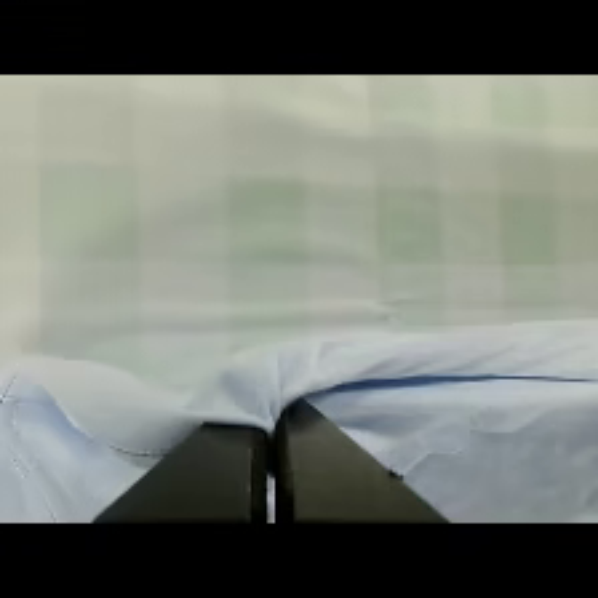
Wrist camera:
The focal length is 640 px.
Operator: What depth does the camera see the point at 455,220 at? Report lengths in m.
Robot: 0.333 m
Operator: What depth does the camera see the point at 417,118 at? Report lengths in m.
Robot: 0.327 m
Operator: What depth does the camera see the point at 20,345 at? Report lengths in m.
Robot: 0.247 m
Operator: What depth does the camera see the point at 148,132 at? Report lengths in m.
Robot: 0.271 m
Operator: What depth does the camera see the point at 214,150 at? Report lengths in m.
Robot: 0.282 m
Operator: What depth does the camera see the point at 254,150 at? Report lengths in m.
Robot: 0.290 m
